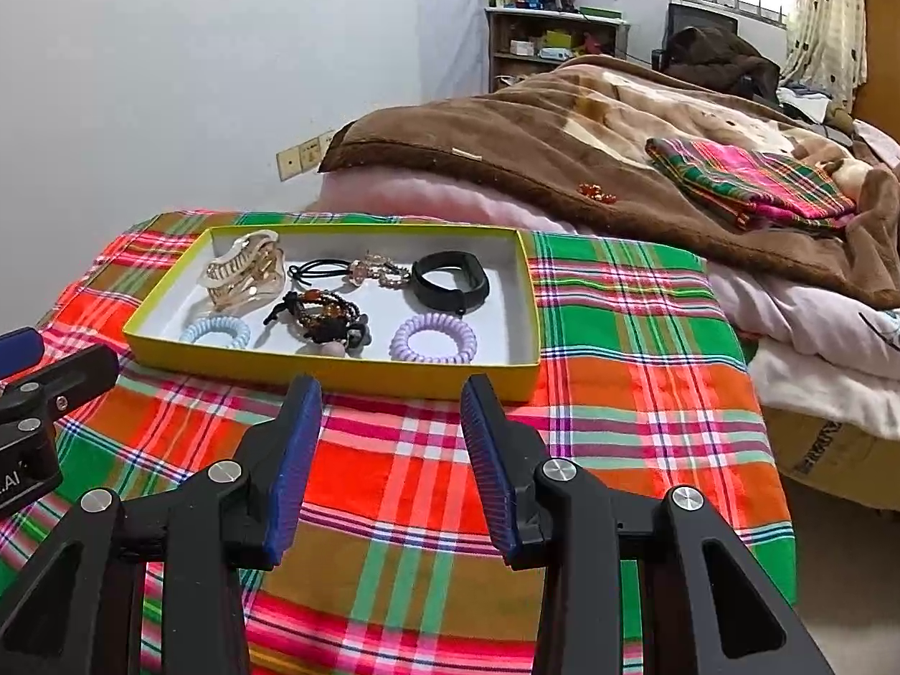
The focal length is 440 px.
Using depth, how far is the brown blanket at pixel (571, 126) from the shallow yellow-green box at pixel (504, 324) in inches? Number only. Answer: 20.5
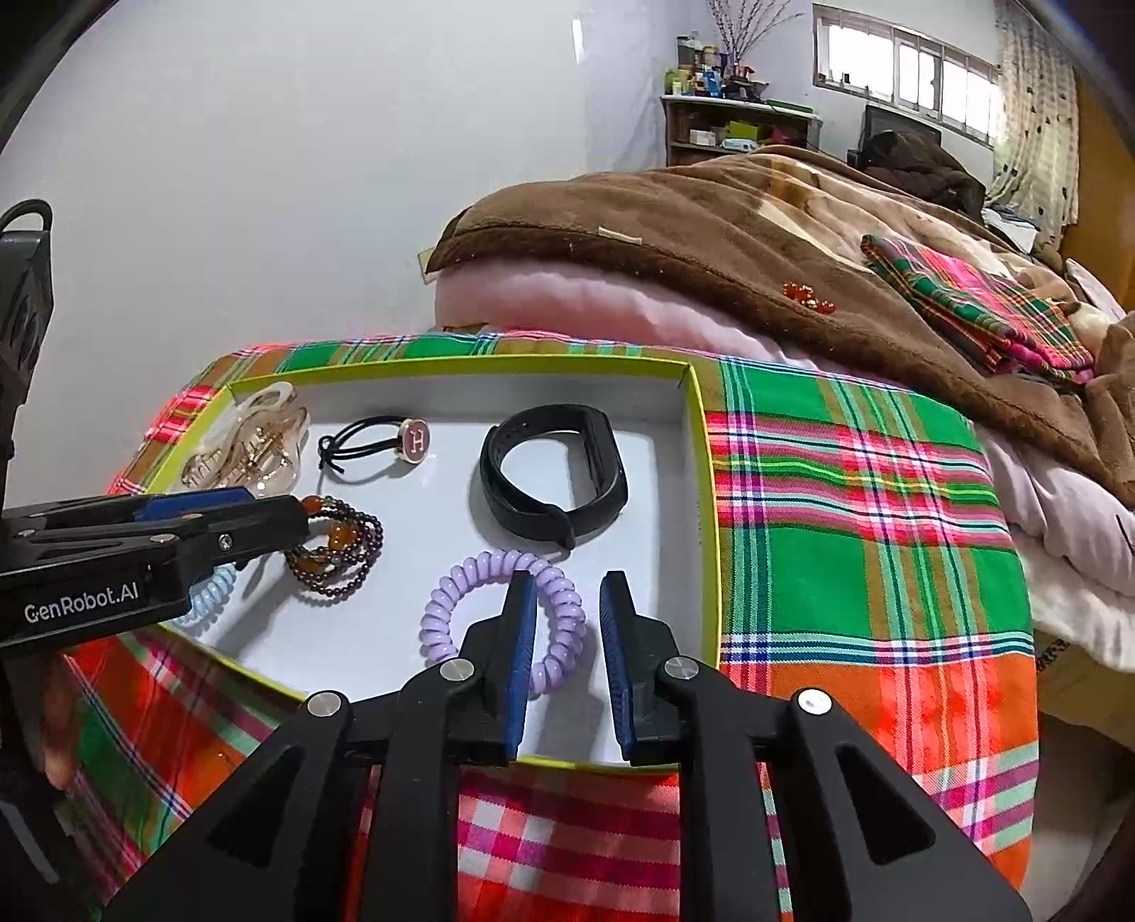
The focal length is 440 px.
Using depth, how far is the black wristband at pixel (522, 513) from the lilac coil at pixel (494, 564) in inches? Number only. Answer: 0.8
